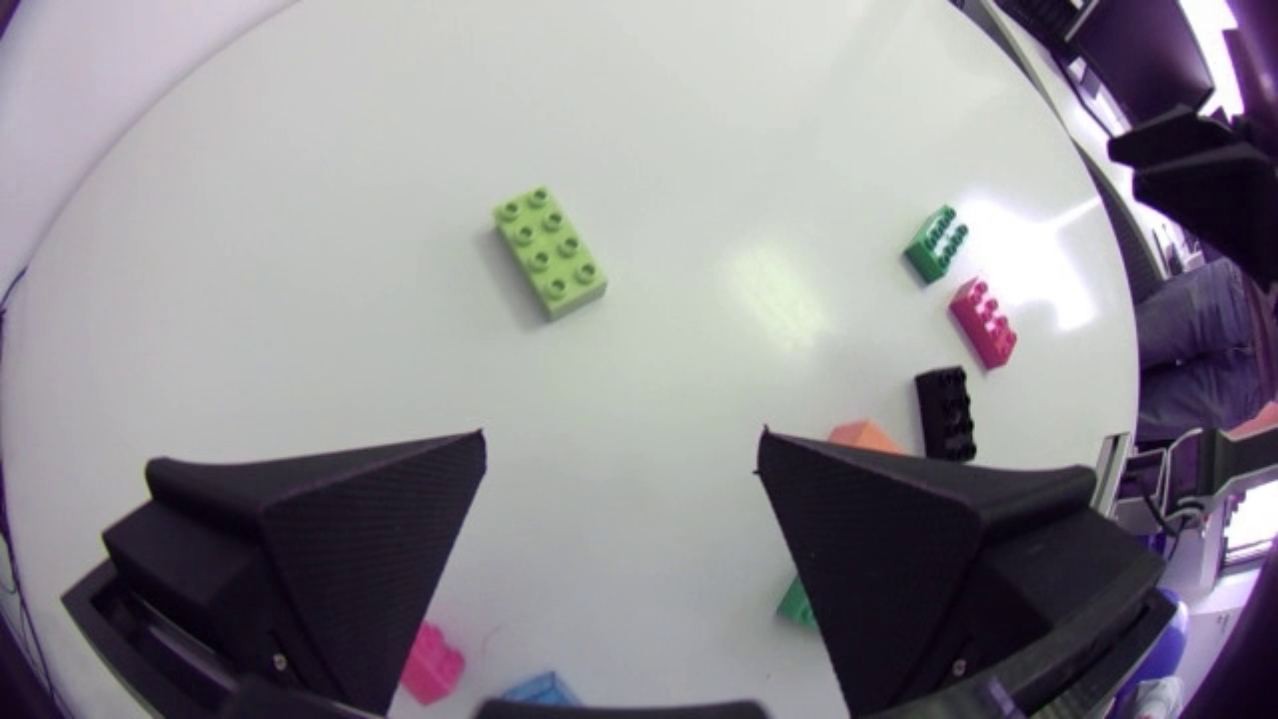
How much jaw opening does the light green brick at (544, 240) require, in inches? About 1.2 inches.
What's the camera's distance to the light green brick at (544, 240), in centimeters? Approximately 21.4 centimeters.
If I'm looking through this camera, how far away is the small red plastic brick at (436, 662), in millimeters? Its depth is about 146 millimeters.
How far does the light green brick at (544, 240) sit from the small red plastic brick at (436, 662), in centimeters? I'd say 20.4 centimeters.
